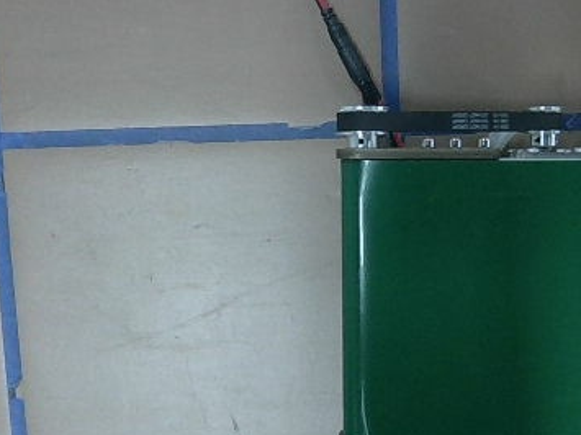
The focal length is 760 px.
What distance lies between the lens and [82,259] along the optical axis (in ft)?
1.52

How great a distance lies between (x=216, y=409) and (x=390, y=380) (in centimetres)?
13.3

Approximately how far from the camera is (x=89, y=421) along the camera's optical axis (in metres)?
0.47

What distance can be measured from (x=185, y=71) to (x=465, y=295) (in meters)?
0.21

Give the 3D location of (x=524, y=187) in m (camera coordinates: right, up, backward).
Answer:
(0.117, 0.015, -0.374)

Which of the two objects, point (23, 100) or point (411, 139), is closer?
point (411, 139)

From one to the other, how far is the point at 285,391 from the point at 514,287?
16.2 centimetres

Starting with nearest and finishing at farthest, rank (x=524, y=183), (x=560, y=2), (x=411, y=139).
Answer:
1. (x=524, y=183)
2. (x=411, y=139)
3. (x=560, y=2)

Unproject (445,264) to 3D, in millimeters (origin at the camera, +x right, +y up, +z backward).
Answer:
(79, -24, -380)

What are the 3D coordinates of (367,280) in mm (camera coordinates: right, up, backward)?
(39, -32, -383)

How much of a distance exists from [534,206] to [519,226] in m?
0.01

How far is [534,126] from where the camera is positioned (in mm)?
398

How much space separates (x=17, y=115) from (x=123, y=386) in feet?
0.57

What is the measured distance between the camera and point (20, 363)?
474 millimetres

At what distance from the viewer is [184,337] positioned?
0.47m

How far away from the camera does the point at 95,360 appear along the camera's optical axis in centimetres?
47.1

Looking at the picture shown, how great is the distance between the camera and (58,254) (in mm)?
466

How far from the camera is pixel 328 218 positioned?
0.45 metres

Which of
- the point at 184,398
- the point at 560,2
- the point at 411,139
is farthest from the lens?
the point at 184,398

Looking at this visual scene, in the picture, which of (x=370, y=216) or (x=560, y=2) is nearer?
(x=370, y=216)

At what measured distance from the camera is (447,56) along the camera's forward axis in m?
0.44

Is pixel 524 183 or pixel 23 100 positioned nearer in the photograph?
pixel 524 183

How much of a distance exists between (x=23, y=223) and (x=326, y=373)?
0.20 m
